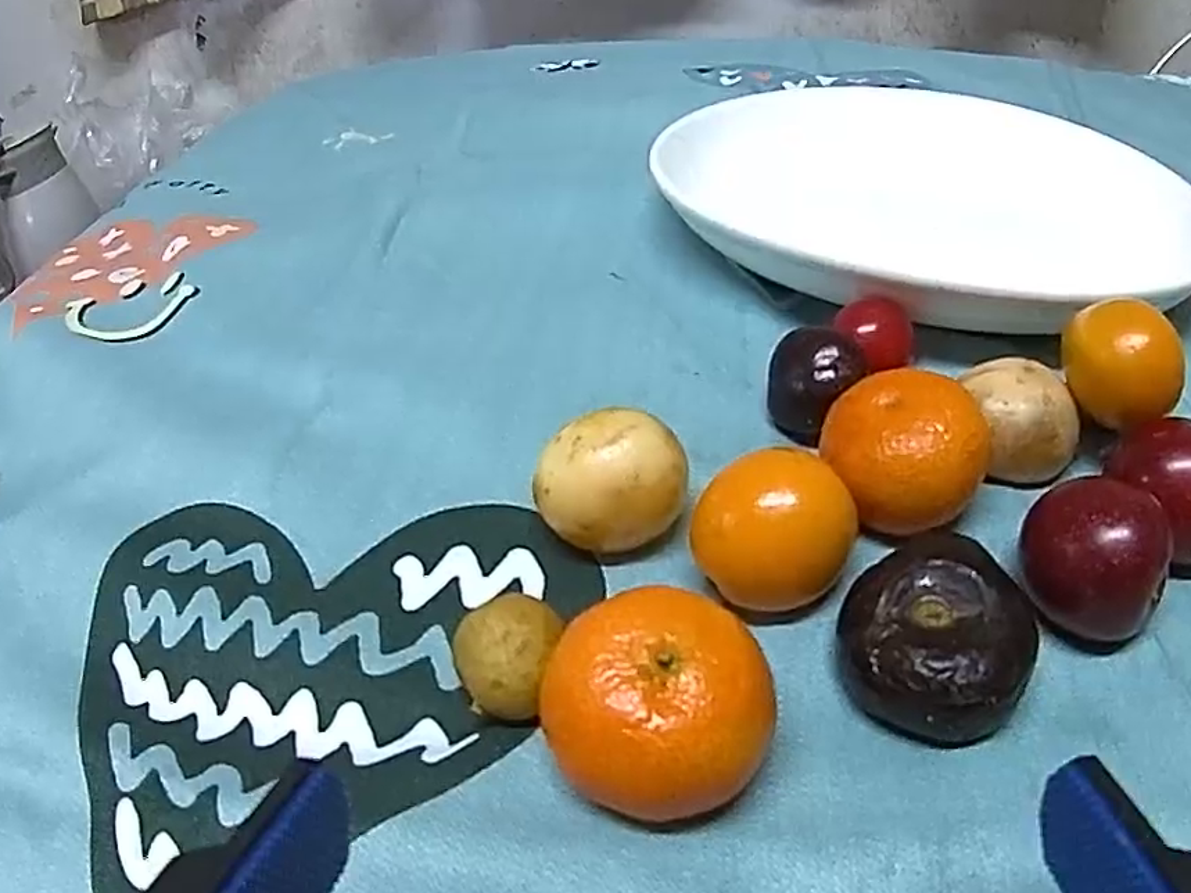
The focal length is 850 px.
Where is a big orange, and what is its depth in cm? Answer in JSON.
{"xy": [657, 694], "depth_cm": 14.9}
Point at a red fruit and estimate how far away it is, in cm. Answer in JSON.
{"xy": [1180, 462], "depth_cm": 19.3}
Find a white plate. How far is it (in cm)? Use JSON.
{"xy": [996, 218], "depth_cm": 36.3}
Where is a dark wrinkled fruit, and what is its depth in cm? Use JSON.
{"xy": [935, 631], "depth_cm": 17.5}
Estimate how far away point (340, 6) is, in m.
0.970
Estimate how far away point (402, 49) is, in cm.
102.4
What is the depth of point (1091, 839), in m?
0.093
